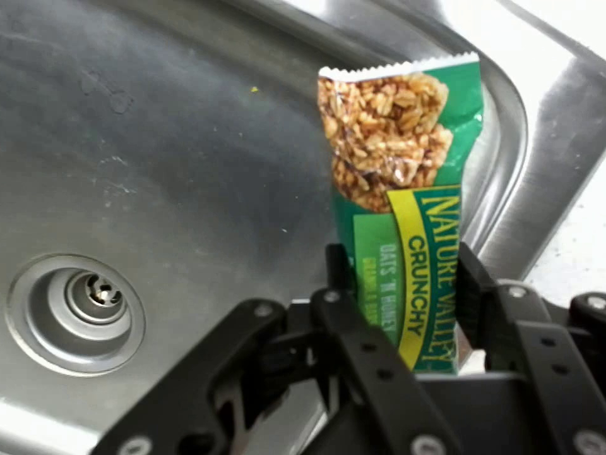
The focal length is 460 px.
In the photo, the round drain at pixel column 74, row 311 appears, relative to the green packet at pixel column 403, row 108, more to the left.
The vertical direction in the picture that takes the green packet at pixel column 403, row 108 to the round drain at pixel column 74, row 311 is down.
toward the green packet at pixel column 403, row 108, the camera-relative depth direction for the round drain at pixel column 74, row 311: closer
